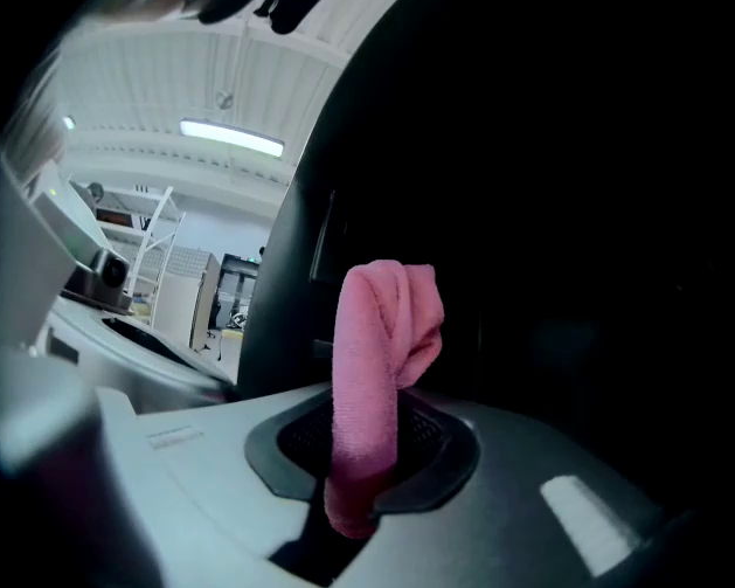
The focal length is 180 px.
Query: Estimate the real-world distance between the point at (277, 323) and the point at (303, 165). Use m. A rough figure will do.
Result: The point at (277, 323) and the point at (303, 165) sit about 0.13 m from each other.
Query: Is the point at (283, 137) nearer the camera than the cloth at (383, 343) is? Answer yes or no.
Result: no
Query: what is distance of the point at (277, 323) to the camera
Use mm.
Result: From the lens, the point at (277, 323) is about 119 mm away.
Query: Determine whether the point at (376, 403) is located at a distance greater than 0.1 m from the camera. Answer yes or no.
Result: no
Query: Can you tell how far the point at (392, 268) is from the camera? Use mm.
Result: The camera is separated from the point at (392, 268) by 102 mm.
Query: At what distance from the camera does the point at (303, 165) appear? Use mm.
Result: Looking through the camera, the point at (303, 165) is about 126 mm away.
